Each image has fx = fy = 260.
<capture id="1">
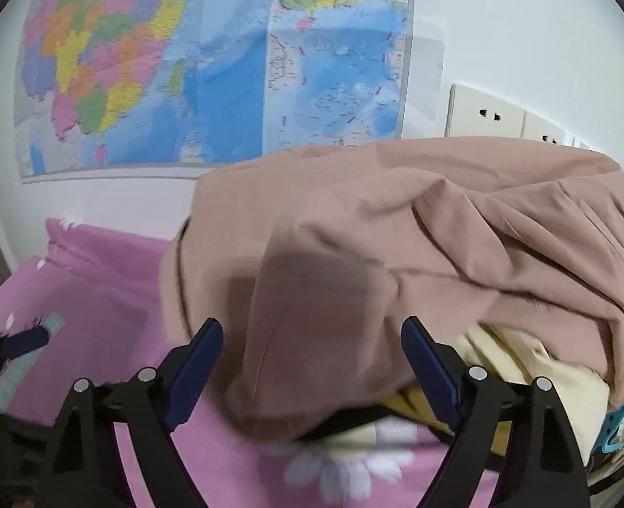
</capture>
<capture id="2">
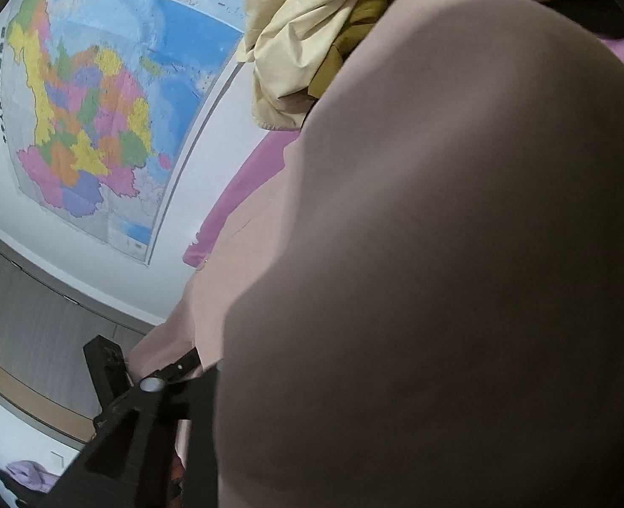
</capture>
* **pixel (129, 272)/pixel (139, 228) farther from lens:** pixel (129, 272)
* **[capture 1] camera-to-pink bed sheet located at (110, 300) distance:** 28.2 centimeters
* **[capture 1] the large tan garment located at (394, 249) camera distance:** 13.9 centimeters
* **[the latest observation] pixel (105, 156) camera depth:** 38.2 centimeters
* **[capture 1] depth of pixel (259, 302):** 11.5 centimeters
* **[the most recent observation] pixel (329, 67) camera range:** 14.6 centimeters
